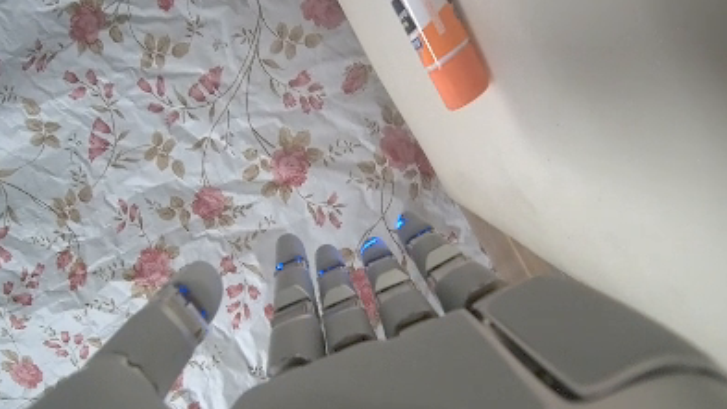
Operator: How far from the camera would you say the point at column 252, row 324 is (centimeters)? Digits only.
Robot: 57.6
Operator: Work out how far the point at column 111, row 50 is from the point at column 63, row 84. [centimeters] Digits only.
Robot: 8.0
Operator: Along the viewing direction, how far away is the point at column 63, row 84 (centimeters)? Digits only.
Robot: 56.0
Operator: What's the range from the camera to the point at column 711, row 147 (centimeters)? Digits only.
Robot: 13.1
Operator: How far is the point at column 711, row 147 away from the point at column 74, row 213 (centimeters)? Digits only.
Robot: 68.2
